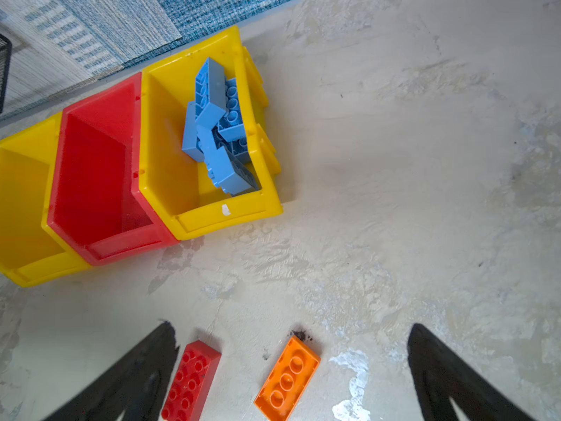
Were the blue brick at column 210, row 81 dragged directly away from the gripper, would it drift right or left in this view? Format: JSON -> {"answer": "left"}
If the blue brick at column 210, row 81 were slid straight toward the orange brick at column 299, row 361, would it move left or right across the image? Format: JSON -> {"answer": "right"}
Which of the blue brick at column 210, row 81 or the orange brick at column 299, row 361 leaves more empty space between itself and the bottom of the image? Format: JSON -> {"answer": "the blue brick"}
If only the right half of the picture were blacked out, would the yellow bin at column 168, row 85 be mostly blacked out too? Format: JSON -> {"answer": "no"}
To reach the yellow bin at column 168, row 85 from the image centre, should the gripper move towards or away from the image's left edge? Format: JSON -> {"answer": "towards"}
